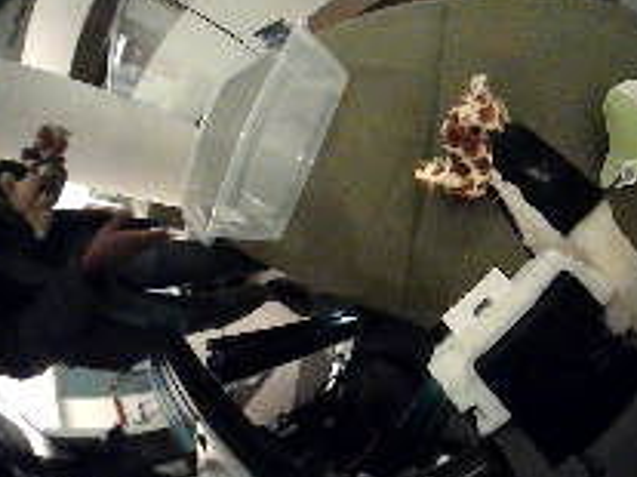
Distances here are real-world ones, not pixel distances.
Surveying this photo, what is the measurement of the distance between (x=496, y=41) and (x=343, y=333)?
66.2 centimetres

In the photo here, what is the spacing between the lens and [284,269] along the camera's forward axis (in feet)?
1.856

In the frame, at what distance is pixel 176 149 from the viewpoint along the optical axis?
1.214m

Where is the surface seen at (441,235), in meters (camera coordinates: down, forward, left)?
(-0.003, 0.323, -0.187)

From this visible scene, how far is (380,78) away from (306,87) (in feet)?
0.543

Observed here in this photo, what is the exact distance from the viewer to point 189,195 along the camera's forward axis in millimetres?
621

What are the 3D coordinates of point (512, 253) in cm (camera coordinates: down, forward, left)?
(2.5, 24.6, -25.8)

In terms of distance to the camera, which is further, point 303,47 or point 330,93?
point 330,93

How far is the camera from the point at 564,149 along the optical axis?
0.193 meters

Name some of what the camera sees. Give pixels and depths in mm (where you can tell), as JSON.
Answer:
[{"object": "person", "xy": [41, 247]}, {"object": "clear plastic container", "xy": [266, 133]}, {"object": "spotted toy", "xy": [463, 146], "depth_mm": 222}]

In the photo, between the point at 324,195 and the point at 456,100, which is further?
the point at 324,195

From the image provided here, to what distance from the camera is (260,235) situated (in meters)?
0.500

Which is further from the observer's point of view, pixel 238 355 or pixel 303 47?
pixel 303 47

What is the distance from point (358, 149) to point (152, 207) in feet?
8.477

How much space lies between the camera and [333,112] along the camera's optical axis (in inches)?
18.73

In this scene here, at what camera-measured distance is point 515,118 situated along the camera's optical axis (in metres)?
0.242

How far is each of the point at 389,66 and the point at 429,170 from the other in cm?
32.2

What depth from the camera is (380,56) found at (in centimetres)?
42.7
